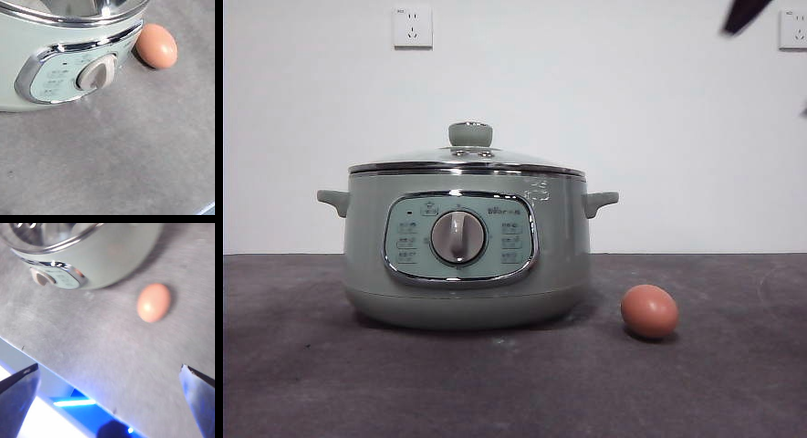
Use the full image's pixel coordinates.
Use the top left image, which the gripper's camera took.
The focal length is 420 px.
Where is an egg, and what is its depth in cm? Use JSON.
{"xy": [157, 45], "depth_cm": 48.3}
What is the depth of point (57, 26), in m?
0.283
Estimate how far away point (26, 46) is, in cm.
29.2
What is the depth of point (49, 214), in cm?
35.4
